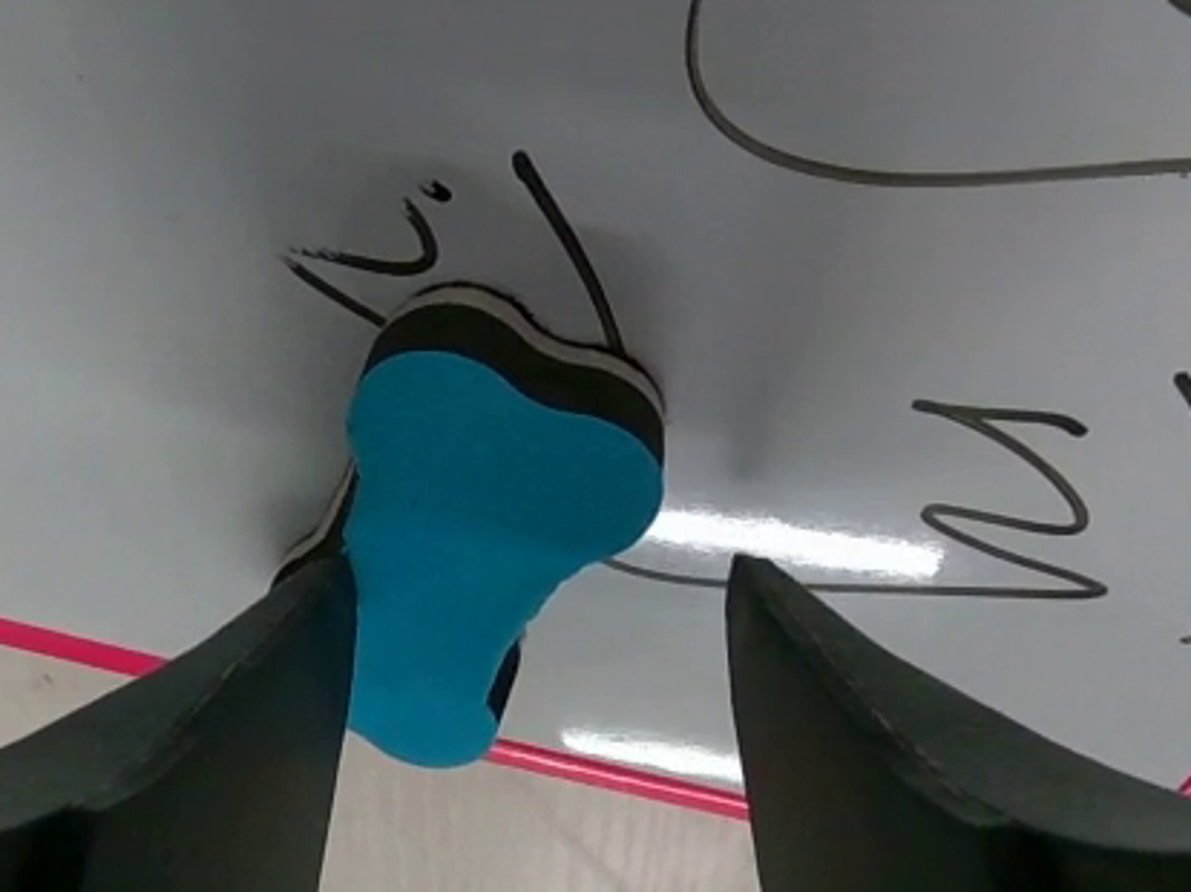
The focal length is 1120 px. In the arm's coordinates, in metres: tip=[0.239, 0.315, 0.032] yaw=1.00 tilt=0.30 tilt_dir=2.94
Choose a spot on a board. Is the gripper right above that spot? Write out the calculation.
Board: pixel (56, 185)
Where the gripper would land: (540, 586)
Offset right in the picture ≈ -0.063 m
Offset up in the picture ≈ 0.048 m
Picture right, in the arm's axes = (cos(yaw), sin(yaw)) = (cos(1.00), sin(1.00)) = (0.540, 0.841)
Picture up, in the arm's axes = (-sin(yaw), cos(yaw)) = (-0.841, 0.540)
Move = offset right * picture right + offset up * picture up = -0.063 * (0.540, 0.841) + 0.048 * (-0.841, 0.540) = (-0.074, -0.027) m
Target = tip + move = (0.239, 0.315) + (-0.074, -0.027) = (0.165, 0.288) m
Length of the move = sqrt((-0.074)^2 + (-0.027)^2) = 0.079 m
Lined up (within 0.02 m)? 0.079 >= 0.02, so no
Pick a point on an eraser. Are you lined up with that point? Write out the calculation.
Eraser: pixel (473, 530)
Where the gripper would land: (540, 586)
Offset right in the picture ≈ -0.008 m
Offset up in the picture ≈ 0.012 m
Picture right, in the arm's axes = (cos(yaw), sin(yaw)) = (cos(1.00), sin(1.00)) = (0.540, 0.841)
Picture up, in the arm's axes = (-sin(yaw), cos(yaw)) = (-0.841, 0.540)
Move = offset right * picture right + offset up * picture up = -0.008 * (0.540, 0.841) + 0.012 * (-0.841, 0.540) = (-0.014, 0.000) m
Target = tip + move = (0.239, 0.315) + (-0.014, 0.000) = (0.225, 0.315) m
Length of the move = sqrt((-0.014)^2 + 0.000^2) = 0.014 m
Lined up (within 0.02 m)? 0.014 < 0.02, so yes
